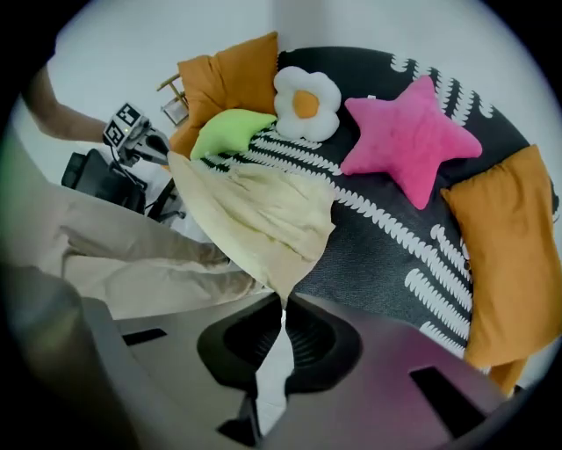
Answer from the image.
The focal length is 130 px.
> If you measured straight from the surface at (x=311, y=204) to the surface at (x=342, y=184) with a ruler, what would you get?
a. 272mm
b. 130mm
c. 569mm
b. 130mm
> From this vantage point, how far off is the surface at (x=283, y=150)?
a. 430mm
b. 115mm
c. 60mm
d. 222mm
a. 430mm
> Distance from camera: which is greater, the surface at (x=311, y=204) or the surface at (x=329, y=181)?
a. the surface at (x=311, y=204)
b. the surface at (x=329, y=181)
b. the surface at (x=329, y=181)
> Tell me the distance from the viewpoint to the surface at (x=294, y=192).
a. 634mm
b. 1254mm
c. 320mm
c. 320mm
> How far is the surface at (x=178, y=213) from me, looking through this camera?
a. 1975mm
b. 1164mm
b. 1164mm
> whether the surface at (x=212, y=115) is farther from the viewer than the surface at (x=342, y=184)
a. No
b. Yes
b. Yes
